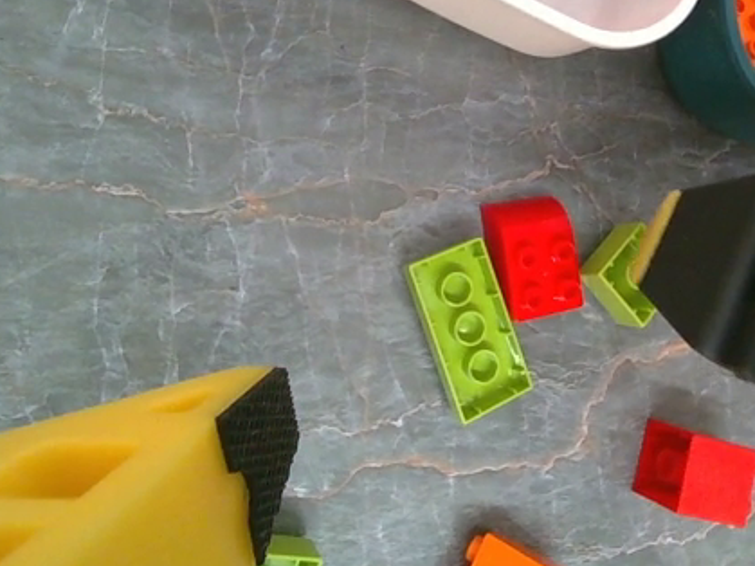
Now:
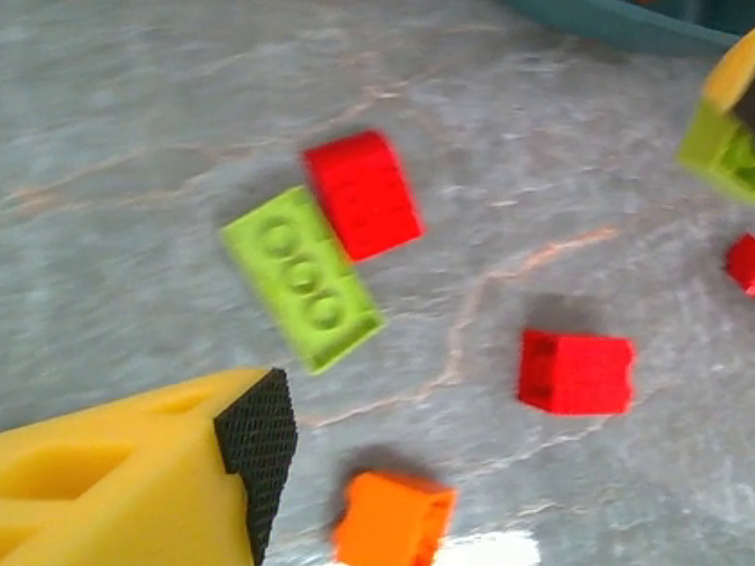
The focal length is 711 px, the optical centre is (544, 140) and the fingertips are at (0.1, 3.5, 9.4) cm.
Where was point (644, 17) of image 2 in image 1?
out of view
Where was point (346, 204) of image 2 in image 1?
[520, 263]
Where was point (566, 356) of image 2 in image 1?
[699, 454]
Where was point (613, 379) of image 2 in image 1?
[737, 488]
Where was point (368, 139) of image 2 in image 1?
[549, 204]
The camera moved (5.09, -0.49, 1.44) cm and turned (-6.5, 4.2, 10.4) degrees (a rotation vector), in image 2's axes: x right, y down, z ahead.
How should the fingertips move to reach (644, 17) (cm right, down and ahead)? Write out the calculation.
Same point in image 1: out of view, so can't triangulate
Depth ~ 29.3 cm
Right of the camera = (x - centre x) * depth / focal length = (644 - 544) * 29.3 / 711 = 4.1 cm
Down from the camera = (y - centre y) * depth / focal length = (17 - 140) * 29.3 / 711 = -5.1 cm
From the fingertips = (right, down, depth) - fingertips = (4.1, -5.1, 29.3) - (0.1, 3.5, 9.4) = (4.0, -8.6, 19.9) cm
Between the fingers? no
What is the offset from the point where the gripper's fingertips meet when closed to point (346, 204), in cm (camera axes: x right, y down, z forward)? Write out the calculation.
Same point in image 1: (520, 263)
Lens distortion: small
With the camera's turn undone = (520, 263) rotated by (6.5, -4.2, -10.4) degrees = (484, 189)
Parallax in x = 484 - 346 = 138 px
Pixels from centre = 484 - 544 = -60 px
Depth = (focal length * move right - pixels from centre * move ahead) / parallax = (711 * 5.09 - (-60) * 1.44) / 138 = (3618.99 - (-86.4)) / 138 = 3705.39 / 138 = 26.9 cm
Right of the camera = (x - centre x) * depth / focal length = (346 - 544) * 26.9 / 711 = -7.5 cm
Down from the camera = (y - centre y) * depth / focal length = (204 - 140) * 26.9 / 711 = 2.4 cm
From the fingertips = (right, down, depth) - fingertips = (-7.5, 2.4, 26.9) - (0.1, 3.5, 9.4) = (-7.6, -1.1, 17.5) cm
Between the fingers? no
